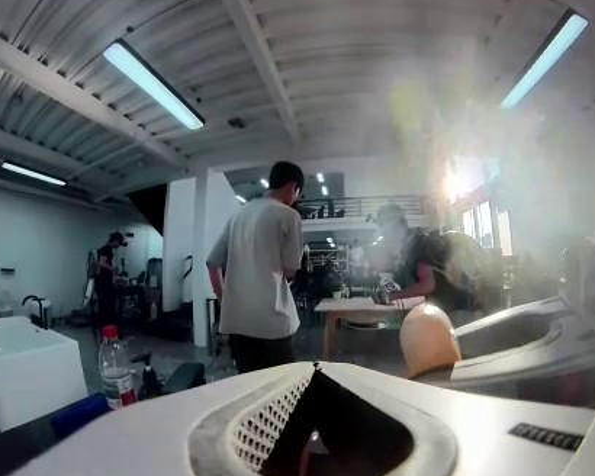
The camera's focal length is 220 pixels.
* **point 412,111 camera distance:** 2.42 metres
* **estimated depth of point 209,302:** 3.09 metres
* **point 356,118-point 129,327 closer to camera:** Point 356,118
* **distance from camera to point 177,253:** 3.87 metres
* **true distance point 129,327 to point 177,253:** 1.66 metres
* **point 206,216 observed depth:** 3.38 metres
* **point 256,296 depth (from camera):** 1.01 metres
